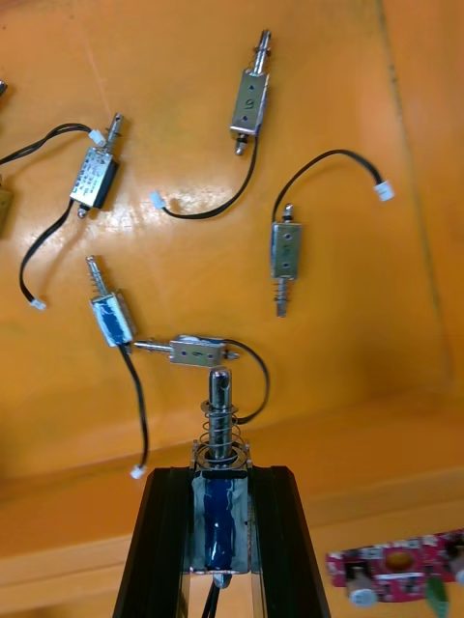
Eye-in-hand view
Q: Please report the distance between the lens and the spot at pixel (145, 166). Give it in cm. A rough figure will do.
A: About 21 cm from the camera.
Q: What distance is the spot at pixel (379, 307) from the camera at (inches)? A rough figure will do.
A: 9 in.
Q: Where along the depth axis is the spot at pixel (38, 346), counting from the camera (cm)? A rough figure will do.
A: About 23 cm.
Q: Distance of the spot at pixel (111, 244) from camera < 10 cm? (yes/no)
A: no
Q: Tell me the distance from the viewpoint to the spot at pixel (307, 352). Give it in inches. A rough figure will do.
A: 9 in from the camera.
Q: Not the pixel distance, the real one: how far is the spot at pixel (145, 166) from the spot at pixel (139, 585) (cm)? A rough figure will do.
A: Somewhere around 19 cm.
